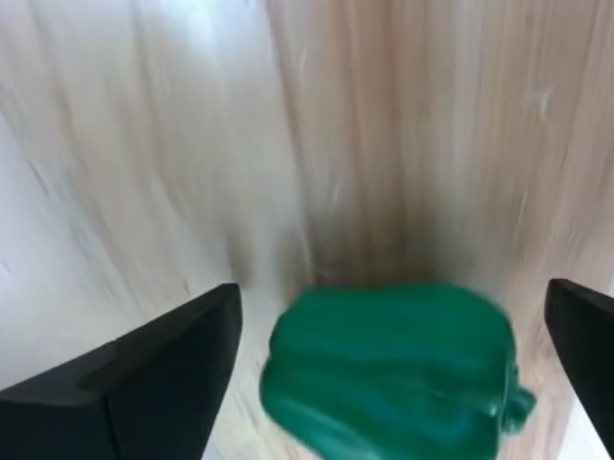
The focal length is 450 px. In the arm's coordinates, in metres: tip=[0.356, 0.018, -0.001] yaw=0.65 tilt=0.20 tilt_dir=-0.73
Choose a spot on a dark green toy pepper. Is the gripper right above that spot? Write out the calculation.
Dark green toy pepper: at (387, 372)
Going straight down, the gripper lands at: (392, 302)
Error right in the image ≈ -0.003 m
Error up in the image ≈ 0.001 m
Image right, in the arm's axes = (cos(yaw), sin(yaw)) = (cos(0.65), sin(0.65)) = (0.796, 0.605)
Image up, in the arm's axes = (-sin(yaw), cos(yaw)) = (-0.605, 0.796)
Move = error right * image right + error up * image up = -0.003 * (0.796, 0.605) + 0.001 * (-0.605, 0.796) = (-0.003, -0.001) m
Target = tip + move = (0.356, 0.018) + (-0.003, -0.001) = (0.353, 0.017) m
Length of the move = sqrt((-0.003)^2 + (-0.001)^2) = 0.003 m
Lined up (within 0.02 m)? 0.003 < 0.02, so yes
